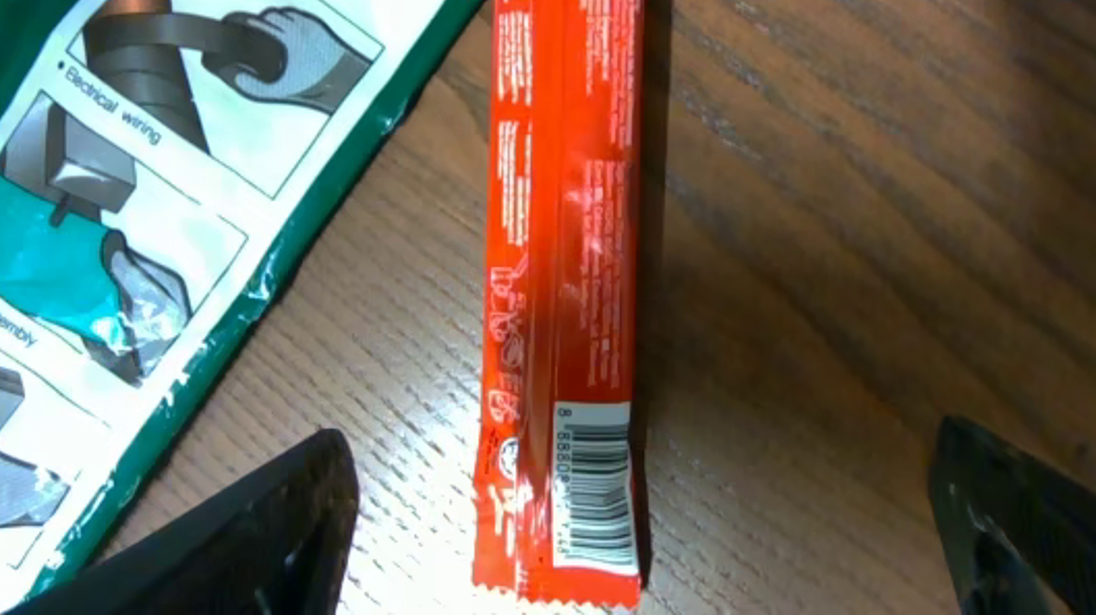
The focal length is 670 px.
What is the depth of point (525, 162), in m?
0.12
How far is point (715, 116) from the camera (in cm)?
12.8
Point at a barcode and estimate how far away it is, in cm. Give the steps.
Position in the image: (591, 458)
Opposite edges: (589, 405), (595, 569)
Apparent size = √((595 − 589)² + (569 − 405)²) = 164 px
Physical size ≈ 3.1 cm
Depth = focal length × physical size ÷ apparent size = 670 × 3.1 ÷ 164 = 12.7 cm
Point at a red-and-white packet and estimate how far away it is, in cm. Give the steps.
Position in the image: (556, 535)
Opposite edges: (487, 235), (636, 238)
Apparent size = √((636 − 487)² + (238 − 235)²) = 149 px
Physical size ≈ 2.8 cm
Depth = focal length × physical size ÷ apparent size = 670 × 2.8 ÷ 149 = 12.6 cm
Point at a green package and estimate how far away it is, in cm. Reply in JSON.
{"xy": [224, 13], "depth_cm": 13.0}
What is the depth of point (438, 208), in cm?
13.6
